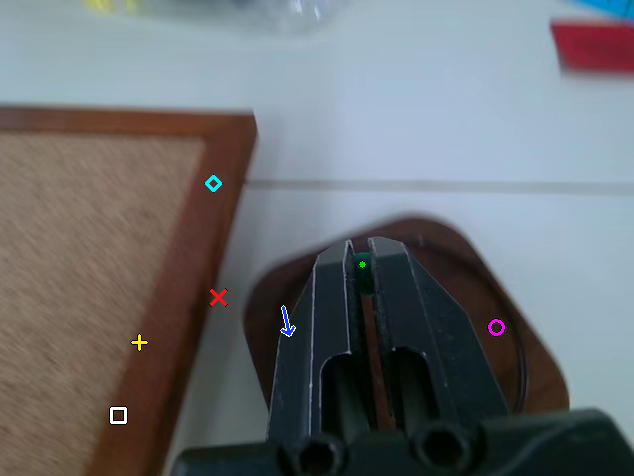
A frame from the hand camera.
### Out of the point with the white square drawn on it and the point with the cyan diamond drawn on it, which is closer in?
The point with the white square drawn on it

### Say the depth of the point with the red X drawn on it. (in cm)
14.6 cm

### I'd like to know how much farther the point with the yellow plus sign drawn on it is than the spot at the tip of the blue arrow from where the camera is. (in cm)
5.8 cm

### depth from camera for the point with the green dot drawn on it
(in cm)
9.1 cm

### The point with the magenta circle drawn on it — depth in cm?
13.8 cm

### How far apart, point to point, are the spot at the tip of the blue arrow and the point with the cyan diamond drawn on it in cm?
10.9 cm

